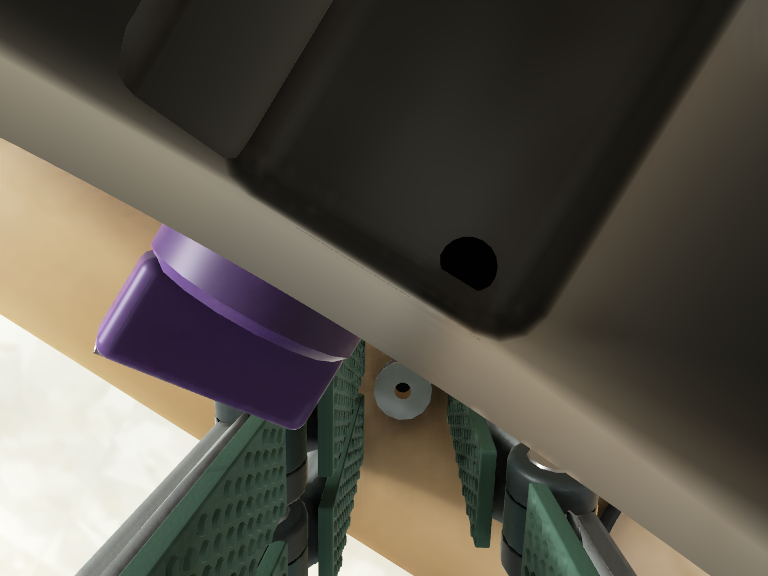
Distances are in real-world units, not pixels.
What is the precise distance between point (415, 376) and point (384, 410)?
0.64 inches

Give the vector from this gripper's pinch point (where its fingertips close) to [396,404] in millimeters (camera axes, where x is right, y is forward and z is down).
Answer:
(-3, 20, 2)

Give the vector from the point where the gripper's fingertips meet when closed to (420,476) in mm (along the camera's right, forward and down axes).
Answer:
(7, 32, 31)

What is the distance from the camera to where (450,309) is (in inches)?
7.47

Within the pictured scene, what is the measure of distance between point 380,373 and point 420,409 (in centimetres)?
1.9

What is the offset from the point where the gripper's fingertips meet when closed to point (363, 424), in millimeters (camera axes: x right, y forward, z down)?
(-14, 24, 10)

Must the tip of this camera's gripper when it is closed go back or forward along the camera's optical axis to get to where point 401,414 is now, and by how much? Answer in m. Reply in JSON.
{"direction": "forward", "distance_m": 0.020}

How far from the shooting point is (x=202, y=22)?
0.130 meters

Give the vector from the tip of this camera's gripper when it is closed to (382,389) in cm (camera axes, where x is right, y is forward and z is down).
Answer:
(-0.8, 2.0, -0.4)

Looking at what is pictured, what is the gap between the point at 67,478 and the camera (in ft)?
3.311

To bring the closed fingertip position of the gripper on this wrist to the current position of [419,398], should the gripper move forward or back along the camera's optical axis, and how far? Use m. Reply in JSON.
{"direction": "forward", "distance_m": 0.020}

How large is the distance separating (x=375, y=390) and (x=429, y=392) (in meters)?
0.019

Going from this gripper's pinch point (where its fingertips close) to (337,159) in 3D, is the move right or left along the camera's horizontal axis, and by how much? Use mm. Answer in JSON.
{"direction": "left", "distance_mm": 24}

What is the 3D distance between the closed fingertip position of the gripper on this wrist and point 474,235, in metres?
0.069

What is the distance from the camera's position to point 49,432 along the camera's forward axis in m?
1.010

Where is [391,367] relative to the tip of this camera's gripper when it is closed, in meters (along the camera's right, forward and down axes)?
(-0.004, 0.020, -0.011)

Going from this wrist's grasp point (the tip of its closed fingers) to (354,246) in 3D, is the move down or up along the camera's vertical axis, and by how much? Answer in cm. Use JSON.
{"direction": "up", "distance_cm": 5.4}

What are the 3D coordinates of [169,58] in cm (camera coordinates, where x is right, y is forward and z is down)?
(-5.0, 12.6, -5.3)

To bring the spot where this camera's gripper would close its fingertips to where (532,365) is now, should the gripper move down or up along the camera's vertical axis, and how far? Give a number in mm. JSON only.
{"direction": "up", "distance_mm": 22}

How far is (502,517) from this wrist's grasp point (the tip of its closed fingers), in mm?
45
